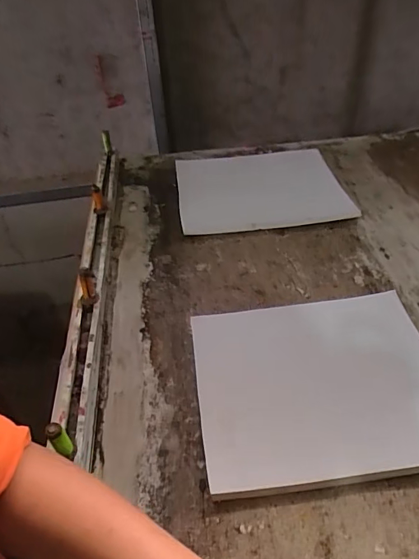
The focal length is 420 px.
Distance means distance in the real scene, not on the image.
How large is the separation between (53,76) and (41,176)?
0.274 m

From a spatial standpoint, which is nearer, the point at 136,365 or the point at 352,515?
the point at 352,515

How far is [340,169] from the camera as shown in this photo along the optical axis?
751mm

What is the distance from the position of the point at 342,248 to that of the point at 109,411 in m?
0.380

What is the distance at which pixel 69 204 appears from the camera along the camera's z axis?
1.187 m

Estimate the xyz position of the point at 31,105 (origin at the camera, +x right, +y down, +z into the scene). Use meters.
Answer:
(-0.458, -0.448, 1.078)

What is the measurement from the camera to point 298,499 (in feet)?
1.180

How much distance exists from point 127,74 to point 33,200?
0.454 meters

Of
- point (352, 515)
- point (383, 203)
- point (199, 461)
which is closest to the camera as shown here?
point (352, 515)

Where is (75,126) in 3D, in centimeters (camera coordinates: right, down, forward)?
(-35.0, -40.0, 109.9)

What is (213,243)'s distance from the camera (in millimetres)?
617

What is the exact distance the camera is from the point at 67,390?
41.4 centimetres

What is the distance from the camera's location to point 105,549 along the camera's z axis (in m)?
0.253

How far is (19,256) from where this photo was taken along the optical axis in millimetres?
1270

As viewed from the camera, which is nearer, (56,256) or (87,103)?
(87,103)

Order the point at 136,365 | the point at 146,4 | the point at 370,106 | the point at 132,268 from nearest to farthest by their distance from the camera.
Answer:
the point at 136,365 < the point at 132,268 < the point at 146,4 < the point at 370,106

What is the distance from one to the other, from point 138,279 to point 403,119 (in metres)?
1.032

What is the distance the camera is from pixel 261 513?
35.4cm

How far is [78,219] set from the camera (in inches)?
47.20

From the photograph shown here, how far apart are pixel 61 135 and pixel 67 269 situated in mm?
379

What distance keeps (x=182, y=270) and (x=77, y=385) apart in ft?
0.701

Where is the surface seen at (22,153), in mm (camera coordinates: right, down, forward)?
(-517, -347, 1158)
